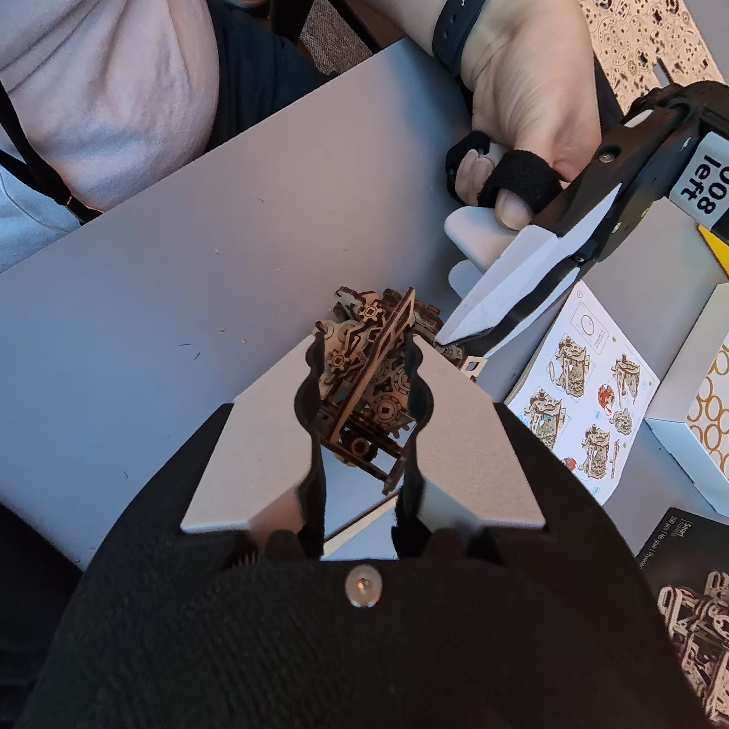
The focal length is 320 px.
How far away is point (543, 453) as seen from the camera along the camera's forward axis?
0.077 m

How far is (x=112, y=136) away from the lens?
0.197m

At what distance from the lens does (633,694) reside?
0.039 metres

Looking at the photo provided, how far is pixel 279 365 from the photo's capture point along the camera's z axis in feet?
0.364

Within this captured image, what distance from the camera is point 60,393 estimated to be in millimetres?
162

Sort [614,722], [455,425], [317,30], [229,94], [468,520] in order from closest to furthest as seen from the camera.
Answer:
[614,722], [468,520], [455,425], [229,94], [317,30]

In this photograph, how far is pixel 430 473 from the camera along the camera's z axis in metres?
0.072

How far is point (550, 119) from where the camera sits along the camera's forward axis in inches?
5.98

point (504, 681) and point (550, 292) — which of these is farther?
point (550, 292)

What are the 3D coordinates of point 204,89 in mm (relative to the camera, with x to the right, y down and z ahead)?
(-120, -206, 240)

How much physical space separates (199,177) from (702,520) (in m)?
0.490

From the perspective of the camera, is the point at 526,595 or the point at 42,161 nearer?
the point at 526,595

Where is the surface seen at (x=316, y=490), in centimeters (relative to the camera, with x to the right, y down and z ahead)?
(-1.1, 2.9, 7.3)

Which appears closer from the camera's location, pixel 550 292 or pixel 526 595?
pixel 526 595

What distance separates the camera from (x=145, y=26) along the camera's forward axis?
0.193m

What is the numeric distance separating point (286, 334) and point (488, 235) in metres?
0.126

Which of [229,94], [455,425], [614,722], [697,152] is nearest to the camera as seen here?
[614,722]

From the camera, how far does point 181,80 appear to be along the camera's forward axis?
0.724 feet

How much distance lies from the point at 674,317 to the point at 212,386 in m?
0.428

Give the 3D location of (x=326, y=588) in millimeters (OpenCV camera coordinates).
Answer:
(-6, 35, 50)

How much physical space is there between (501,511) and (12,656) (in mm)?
221

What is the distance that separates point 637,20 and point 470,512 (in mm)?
480

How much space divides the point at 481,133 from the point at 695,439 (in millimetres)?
313
